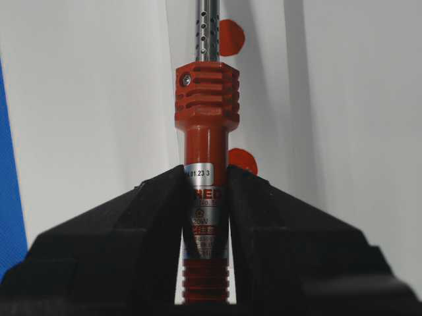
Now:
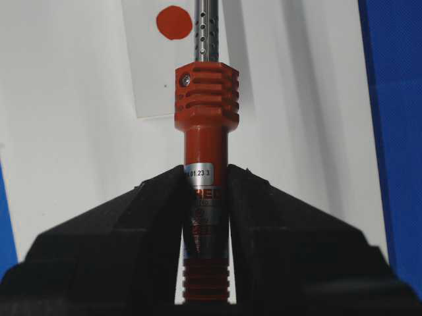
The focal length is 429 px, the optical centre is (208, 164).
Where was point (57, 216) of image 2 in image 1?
out of view
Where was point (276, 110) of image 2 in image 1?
hidden
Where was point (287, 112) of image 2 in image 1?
hidden
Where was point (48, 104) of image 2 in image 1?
hidden
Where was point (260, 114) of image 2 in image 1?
hidden
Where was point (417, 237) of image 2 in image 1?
out of view
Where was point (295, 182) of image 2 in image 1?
out of view
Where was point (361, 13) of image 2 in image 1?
out of view
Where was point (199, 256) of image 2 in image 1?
moved
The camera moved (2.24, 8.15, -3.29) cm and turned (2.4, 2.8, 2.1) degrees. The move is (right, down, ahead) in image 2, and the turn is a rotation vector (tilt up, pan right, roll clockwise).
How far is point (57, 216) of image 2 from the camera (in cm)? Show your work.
Same point in image 1: out of view, so can't triangulate
Depth ≈ 25.3 cm
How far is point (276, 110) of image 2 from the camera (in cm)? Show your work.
Same point in image 1: hidden, so can't triangulate
Depth ≈ 25.1 cm
